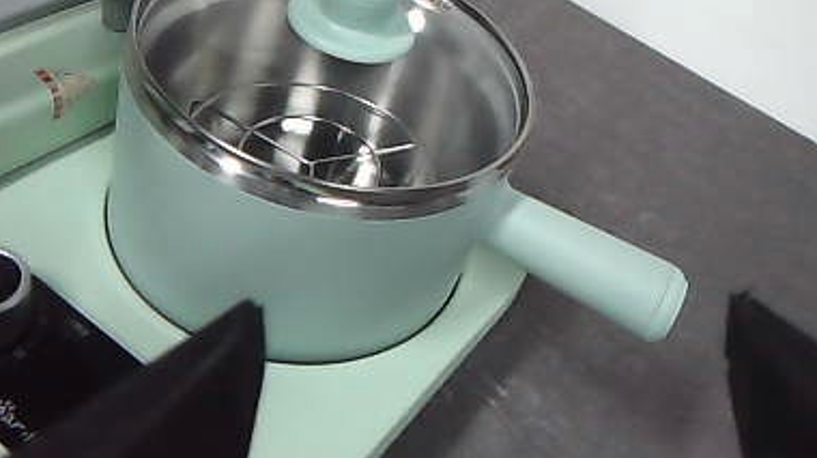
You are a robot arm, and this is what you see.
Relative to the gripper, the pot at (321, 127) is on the left.
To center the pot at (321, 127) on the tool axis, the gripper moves 0.076 m to the left and 0.094 m down.
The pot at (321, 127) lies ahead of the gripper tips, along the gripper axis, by 0.286 m.
